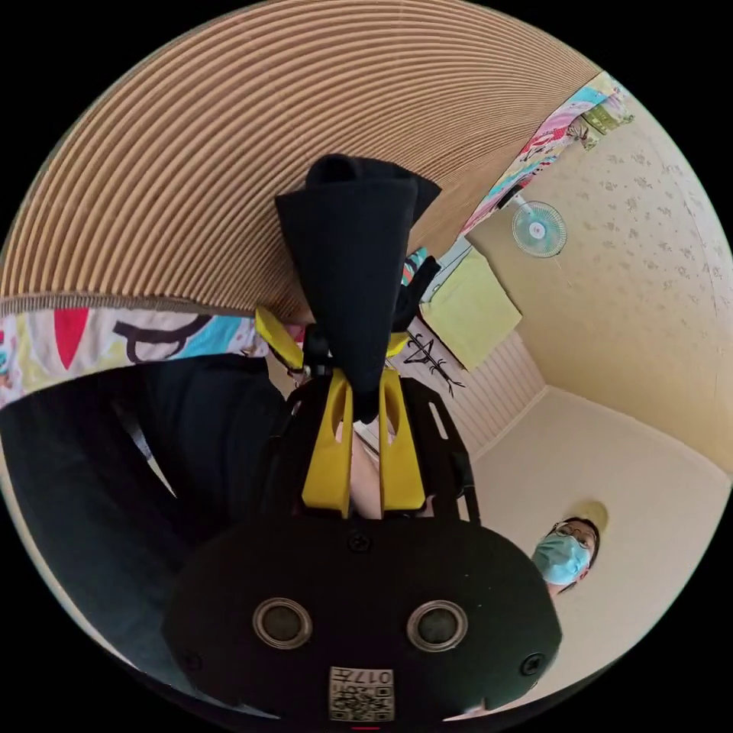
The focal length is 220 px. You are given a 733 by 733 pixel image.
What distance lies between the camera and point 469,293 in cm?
206.0

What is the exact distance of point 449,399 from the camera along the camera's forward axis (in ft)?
8.528

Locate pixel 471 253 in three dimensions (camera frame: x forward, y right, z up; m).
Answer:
(1.897, 1.072, 1.265)

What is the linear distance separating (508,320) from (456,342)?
733mm

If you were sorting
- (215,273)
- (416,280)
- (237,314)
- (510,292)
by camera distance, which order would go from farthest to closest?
1. (510,292)
2. (416,280)
3. (237,314)
4. (215,273)

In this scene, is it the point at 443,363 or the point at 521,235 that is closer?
the point at 521,235

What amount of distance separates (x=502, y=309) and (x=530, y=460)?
1.888 meters

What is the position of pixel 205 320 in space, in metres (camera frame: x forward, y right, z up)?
(0.159, -0.148, 0.049)

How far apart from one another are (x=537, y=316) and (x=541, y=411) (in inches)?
55.78

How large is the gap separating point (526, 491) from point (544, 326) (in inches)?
74.71

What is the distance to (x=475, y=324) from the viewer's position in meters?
2.191

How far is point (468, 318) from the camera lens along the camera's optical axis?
2164mm

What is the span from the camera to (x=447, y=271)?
197.4 cm

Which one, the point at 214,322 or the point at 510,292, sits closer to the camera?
the point at 214,322

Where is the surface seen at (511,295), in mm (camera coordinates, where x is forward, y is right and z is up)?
(2055, 1637, 896)

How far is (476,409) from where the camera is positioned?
2662 millimetres

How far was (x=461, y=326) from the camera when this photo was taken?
7.218ft

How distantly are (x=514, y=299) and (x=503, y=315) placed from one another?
0.237m

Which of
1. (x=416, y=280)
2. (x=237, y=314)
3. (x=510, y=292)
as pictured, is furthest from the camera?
(x=510, y=292)

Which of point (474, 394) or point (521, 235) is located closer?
point (521, 235)

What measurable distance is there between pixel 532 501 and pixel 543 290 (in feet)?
7.258

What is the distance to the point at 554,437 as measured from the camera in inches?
80.06

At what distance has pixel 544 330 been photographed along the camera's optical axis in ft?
6.411
